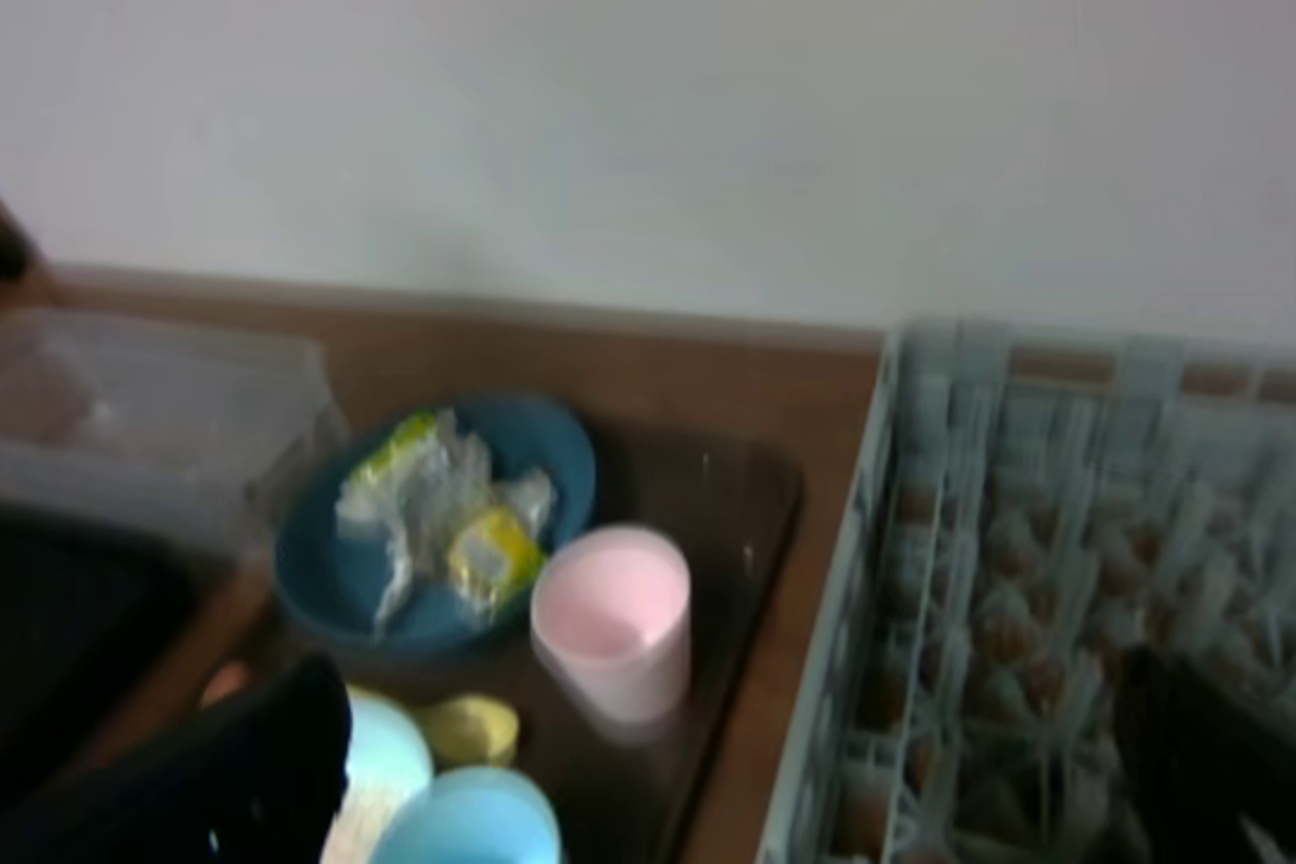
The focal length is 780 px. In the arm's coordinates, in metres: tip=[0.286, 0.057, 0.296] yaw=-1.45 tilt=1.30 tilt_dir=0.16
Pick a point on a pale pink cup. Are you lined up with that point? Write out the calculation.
Pale pink cup: at (613, 586)
Going straight down, the gripper lands: below the picture
Error right in the picture ~ -0.086 m
Error up in the picture ~ 0.208 m
Picture right, in the arm's axes = (cos(yaw), sin(yaw)) = (cos(-1.45), sin(-1.45)) = (0.121, -0.993)
Picture up, in the arm's axes = (-sin(yaw), cos(yaw)) = (0.993, 0.121)
Move = error right * picture right + error up * picture up = -0.086 * (0.121, -0.993) + 0.208 * (0.993, 0.121) = (0.196, 0.111) m
Goal = tip + move = (0.286, 0.057) + (0.196, 0.111) = (0.482, 0.168) m
Length of the move = sqrt(0.196**2 + 0.111**2) = 0.225 m
Lined up (within 0.02 m)? 0.225 >= 0.02, so no
